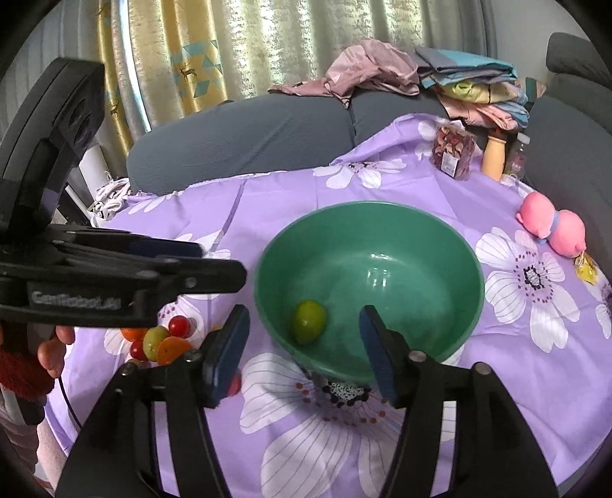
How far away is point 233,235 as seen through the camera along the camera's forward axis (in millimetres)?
363

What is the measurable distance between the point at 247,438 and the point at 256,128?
642mm

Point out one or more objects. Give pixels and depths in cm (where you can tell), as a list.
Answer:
- green bowl (385, 268): 27.5 cm
- pink plush toy (550, 226)

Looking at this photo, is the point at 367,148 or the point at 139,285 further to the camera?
the point at 367,148

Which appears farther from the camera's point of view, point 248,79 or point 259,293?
point 248,79

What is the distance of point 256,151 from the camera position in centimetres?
58.2

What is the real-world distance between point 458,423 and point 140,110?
1.332 metres

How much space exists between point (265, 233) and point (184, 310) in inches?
6.70

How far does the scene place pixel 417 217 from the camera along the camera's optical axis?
24.1cm

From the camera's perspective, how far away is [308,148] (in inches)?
22.68

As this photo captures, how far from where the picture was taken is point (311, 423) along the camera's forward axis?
13.6 cm

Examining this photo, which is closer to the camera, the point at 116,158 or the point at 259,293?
the point at 259,293

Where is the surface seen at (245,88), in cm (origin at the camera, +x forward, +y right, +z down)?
(81.0, -26.3, -69.6)

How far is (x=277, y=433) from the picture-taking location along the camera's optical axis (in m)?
0.134

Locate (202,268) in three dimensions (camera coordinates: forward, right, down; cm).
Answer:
(10.6, -5.1, 0.9)

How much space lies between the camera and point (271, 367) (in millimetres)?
178

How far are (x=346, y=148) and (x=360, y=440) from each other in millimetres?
608

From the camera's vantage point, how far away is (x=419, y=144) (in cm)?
51.3
